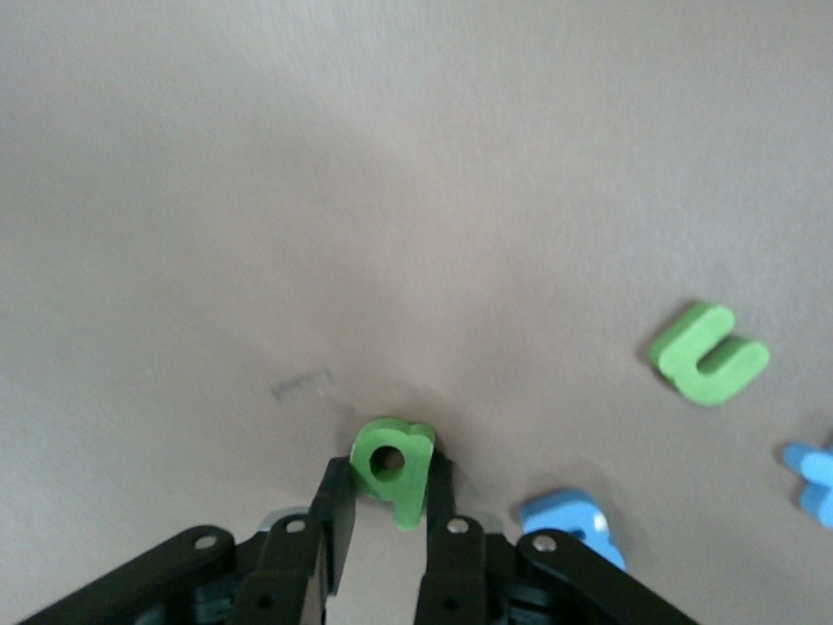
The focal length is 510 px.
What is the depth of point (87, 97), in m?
0.144
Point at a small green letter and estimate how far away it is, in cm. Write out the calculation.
Pixel: (710, 365)
Edge pixels: (675, 322), (742, 388)
Size in pixels = √((742 − 675)² + (388 − 322)²) = 94 px
Actual size ≈ 2.5 cm
Depth = focal length × actual size ÷ size in pixels = 510 × 2.5 ÷ 94 = 13.6 cm
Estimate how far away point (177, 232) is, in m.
0.150
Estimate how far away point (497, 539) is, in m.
0.122
